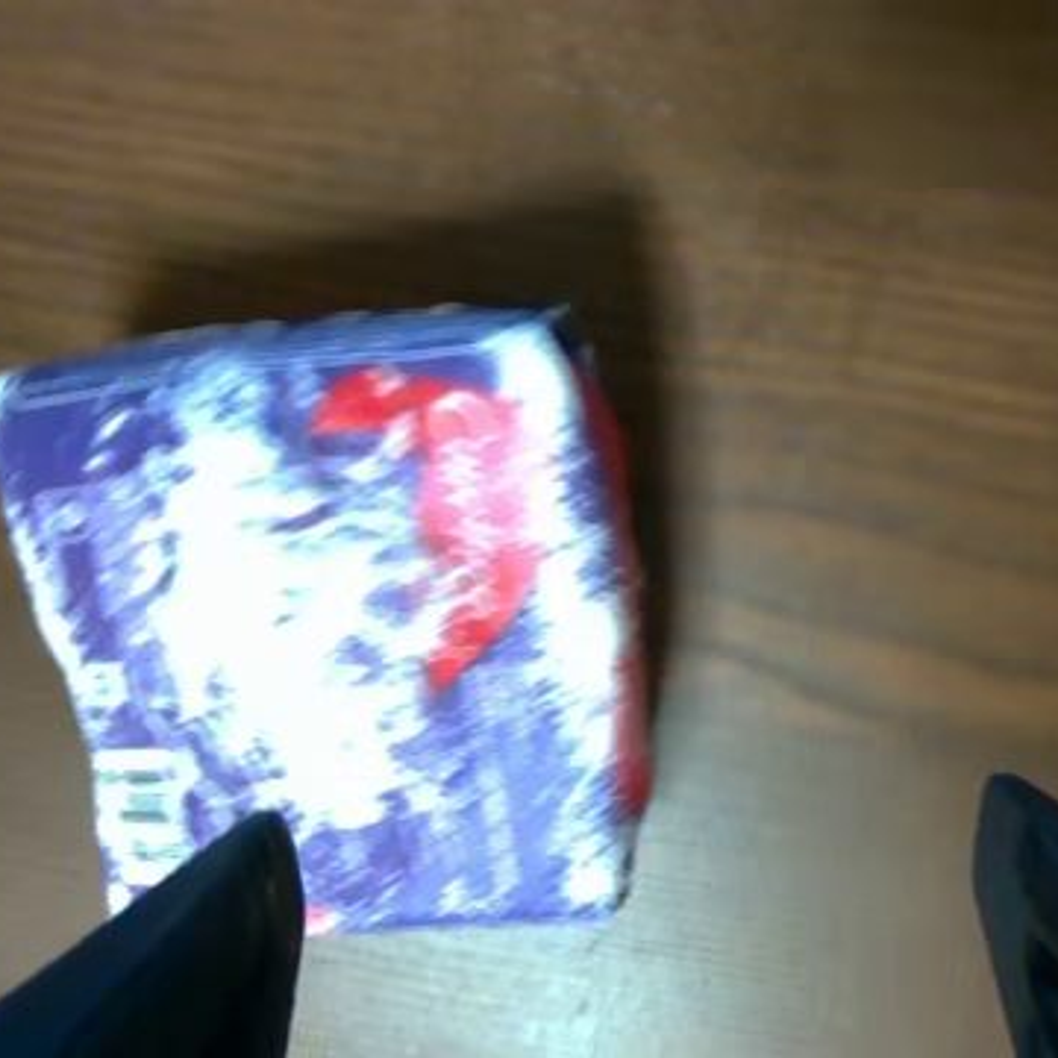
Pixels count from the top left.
Could you estimate how far the purple-red pack at <318, 515> is from the camera?
17.8 cm.
For a two-finger grasp, how wide is the purple-red pack at <318, 515>?
11.7 cm.
